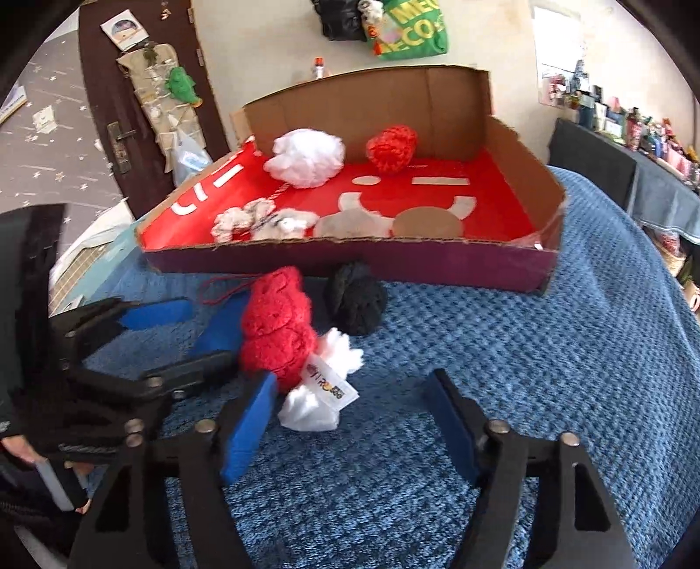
Query: Estimate how far the black pompom at <357, 302> lies from the surface at <552, 314> in the physical scene.
(A) 20 in
(B) 5 in
(C) 41 in
(D) 10 in
Result: B
Query: The printed tag at <326, 390> and the surface at <357, 112>: which one is nearer to the camera?
(A) the printed tag at <326, 390>
(B) the surface at <357, 112>
Result: A
Query: What's the distance to the red knitted soft toy at <278, 326> from the camera position?
(A) 5 in
(B) 7 in
(C) 11 in
(D) 3 in
Result: A
Query: Which is nearer in depth, the surface at <225, 342> or the surface at <154, 293>?
(A) the surface at <225, 342>
(B) the surface at <154, 293>
Result: A
Query: Determine the distance from the surface at <380, 172> to the cardboard tray at <349, 255>.
(A) 25 in
(B) 9 in
(C) 12 in
(D) 17 in
Result: B
Query: Please identify which of the surface at <173, 248> and the black pompom at <357, 302> is nearest the camera.
(A) the black pompom at <357, 302>
(B) the surface at <173, 248>
Result: A
Query: From this vantage point, how far off is the cardboard tray at <349, 255>?
(A) 3 in
(B) 6 in
(C) 2 in
Result: B
Query: I want to know how far the surface at <380, 172> is from the camera.
(A) 7 in
(B) 4 in
(C) 12 in
Result: C
